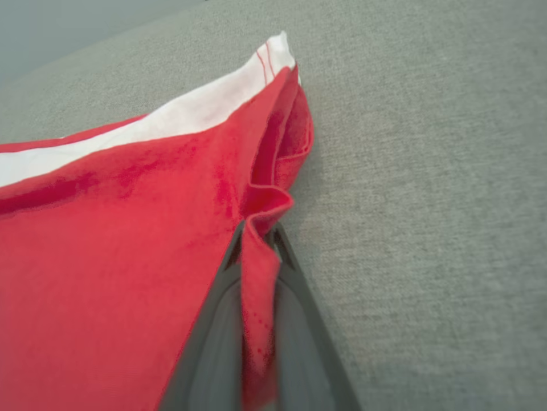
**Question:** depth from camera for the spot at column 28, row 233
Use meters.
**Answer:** 0.137 meters

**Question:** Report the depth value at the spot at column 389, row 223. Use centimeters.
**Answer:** 11.1 centimeters

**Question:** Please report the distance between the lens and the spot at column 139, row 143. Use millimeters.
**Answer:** 135 millimeters

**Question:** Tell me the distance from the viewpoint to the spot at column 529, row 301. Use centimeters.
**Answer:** 9.2 centimeters

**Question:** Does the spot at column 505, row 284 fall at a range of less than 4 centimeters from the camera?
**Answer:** No

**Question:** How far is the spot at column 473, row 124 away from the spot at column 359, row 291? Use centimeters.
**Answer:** 8.6 centimeters

